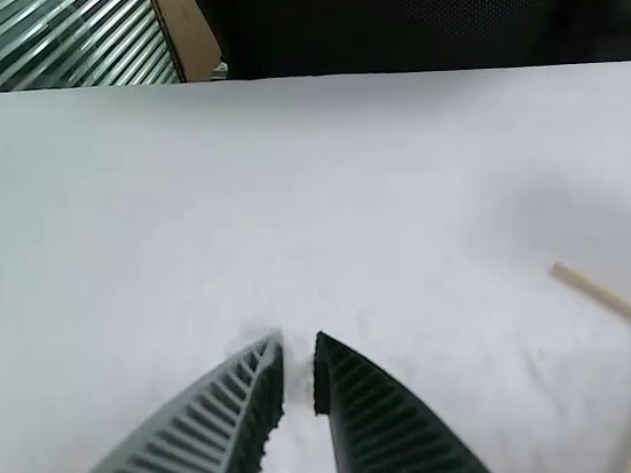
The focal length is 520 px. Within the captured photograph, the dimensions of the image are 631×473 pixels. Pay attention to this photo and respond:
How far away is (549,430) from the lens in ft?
0.679

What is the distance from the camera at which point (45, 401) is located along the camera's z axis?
0.247m

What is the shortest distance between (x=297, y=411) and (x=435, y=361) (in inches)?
2.63

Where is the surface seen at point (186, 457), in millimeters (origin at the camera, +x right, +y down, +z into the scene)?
(-22, 38, 88)

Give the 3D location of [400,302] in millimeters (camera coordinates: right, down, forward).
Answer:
(43, 34, 263)

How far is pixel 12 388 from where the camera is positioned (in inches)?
10.04

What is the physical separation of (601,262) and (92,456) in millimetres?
261

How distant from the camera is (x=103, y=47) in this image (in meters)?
0.906

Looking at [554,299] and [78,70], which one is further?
[78,70]

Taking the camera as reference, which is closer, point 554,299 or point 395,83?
point 554,299

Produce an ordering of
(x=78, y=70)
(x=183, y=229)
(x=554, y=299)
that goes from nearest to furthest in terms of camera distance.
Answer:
(x=554, y=299)
(x=183, y=229)
(x=78, y=70)

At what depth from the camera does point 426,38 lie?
1.680ft

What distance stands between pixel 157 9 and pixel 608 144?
86.7 centimetres

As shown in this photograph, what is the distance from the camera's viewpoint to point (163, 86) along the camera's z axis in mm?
494

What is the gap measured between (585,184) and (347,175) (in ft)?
0.477

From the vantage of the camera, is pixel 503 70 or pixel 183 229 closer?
pixel 183 229

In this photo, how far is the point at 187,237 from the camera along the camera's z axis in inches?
12.69

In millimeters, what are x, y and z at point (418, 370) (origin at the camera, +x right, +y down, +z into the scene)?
(47, 61, 233)

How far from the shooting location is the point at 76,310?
0.288 meters

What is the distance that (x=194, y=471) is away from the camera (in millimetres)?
85

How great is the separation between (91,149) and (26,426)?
0.244m

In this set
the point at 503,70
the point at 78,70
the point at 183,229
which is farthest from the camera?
the point at 78,70

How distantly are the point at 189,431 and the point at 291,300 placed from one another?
0.586 feet
